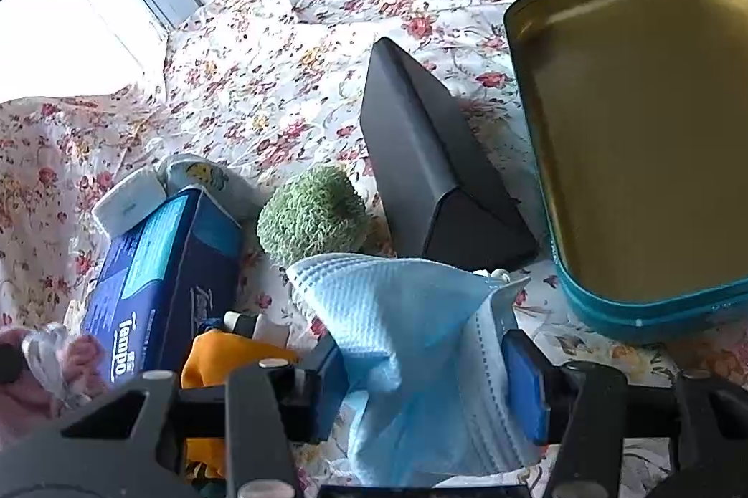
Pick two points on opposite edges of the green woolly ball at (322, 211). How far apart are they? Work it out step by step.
True size ≈ 5.9 cm
Endpoints: (257, 225), (364, 203)
Size in pixels = √((364 − 257)² + (225 − 203)²) = 109 px
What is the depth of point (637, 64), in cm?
32.2
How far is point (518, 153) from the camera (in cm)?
30.0
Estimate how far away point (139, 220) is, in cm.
31.4
